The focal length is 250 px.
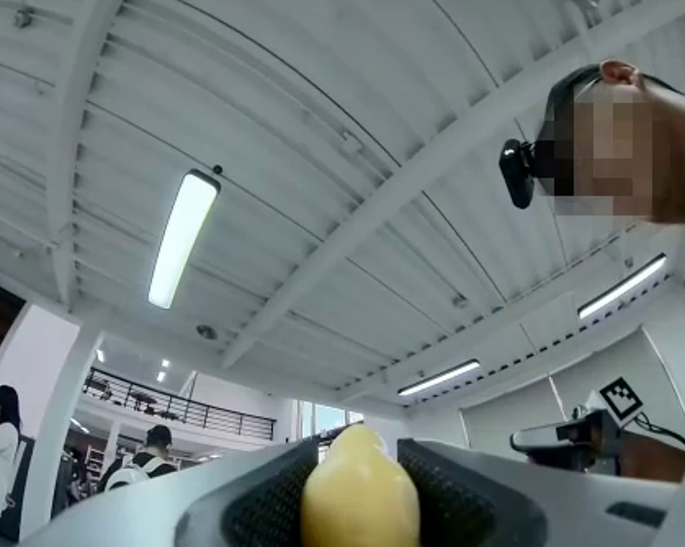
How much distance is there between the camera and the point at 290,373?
3.182m

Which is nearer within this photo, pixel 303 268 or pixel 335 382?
pixel 303 268

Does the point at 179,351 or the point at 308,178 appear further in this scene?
the point at 179,351

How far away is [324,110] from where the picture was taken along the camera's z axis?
123.1cm

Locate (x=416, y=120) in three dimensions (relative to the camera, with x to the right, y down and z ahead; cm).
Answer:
(39.2, -86.2, 127.1)

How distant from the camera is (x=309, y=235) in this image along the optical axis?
1.756 meters

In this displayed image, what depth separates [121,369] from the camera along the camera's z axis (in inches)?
198.27

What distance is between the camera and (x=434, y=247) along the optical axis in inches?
72.81

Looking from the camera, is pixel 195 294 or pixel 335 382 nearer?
pixel 195 294

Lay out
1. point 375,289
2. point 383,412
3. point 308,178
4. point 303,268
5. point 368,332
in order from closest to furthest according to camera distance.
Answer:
1. point 308,178
2. point 303,268
3. point 375,289
4. point 368,332
5. point 383,412

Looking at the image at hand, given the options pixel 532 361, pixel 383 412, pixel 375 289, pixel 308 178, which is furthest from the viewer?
pixel 383 412

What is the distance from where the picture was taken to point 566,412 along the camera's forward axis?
253.8cm

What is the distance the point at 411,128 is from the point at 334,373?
295.8cm

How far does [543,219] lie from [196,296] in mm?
3022

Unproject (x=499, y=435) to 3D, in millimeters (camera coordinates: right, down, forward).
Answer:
(2651, 2600, 3091)

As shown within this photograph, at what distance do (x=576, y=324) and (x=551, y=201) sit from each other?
8.190 feet

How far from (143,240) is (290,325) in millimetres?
1521

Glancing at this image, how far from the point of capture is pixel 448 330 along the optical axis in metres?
2.628

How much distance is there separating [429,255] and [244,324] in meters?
1.882

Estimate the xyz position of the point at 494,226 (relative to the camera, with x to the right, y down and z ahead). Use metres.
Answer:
(1.140, -0.395, 1.716)

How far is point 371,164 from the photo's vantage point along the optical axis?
1.439 m

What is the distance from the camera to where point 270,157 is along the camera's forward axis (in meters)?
1.381

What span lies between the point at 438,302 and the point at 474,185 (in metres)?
1.179
